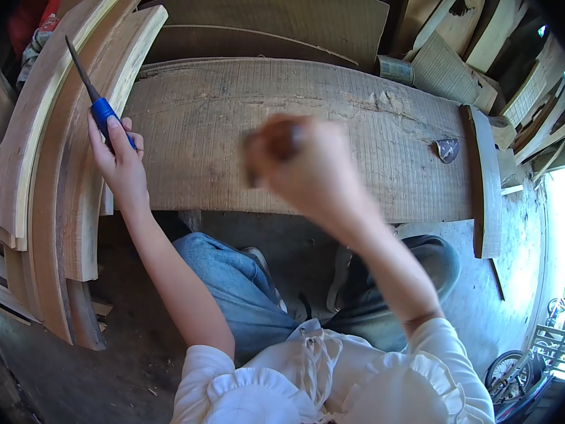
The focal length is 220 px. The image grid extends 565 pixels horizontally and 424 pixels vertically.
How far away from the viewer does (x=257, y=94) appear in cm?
34.9

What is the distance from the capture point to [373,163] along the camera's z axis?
36.8 centimetres

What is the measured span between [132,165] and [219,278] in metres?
0.197

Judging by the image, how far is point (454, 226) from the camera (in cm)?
75.8

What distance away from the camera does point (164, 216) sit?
43.2cm

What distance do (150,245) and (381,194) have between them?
0.371 m

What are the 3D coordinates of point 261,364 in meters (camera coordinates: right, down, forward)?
(-0.029, 0.221, 0.258)

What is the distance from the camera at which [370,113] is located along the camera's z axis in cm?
37.4

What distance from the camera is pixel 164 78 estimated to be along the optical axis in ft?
1.076

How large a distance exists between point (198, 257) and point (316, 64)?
0.420 metres

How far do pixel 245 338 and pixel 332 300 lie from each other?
0.384m

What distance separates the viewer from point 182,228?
0.472m

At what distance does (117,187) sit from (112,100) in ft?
0.537

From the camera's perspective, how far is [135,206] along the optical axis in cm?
19.1

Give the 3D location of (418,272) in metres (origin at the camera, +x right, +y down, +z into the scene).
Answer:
(0.152, 0.065, 0.200)

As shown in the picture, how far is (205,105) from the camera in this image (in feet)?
1.102

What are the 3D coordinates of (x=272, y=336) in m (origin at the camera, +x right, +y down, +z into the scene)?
(-0.017, 0.237, 0.366)
